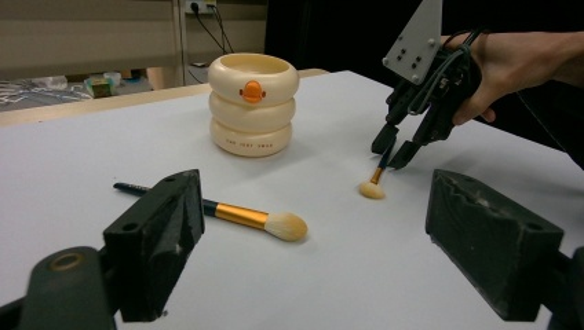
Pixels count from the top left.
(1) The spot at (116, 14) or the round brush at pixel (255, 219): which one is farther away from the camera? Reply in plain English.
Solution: Looks like the spot at (116, 14).
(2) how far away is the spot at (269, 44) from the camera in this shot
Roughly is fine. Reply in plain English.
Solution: I'd say 155 cm.
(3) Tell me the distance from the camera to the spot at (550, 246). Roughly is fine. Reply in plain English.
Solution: About 6 cm from the camera.
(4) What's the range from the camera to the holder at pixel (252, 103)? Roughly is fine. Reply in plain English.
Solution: Its depth is about 31 cm.
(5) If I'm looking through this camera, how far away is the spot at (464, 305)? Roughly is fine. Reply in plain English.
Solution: I'd say 23 cm.
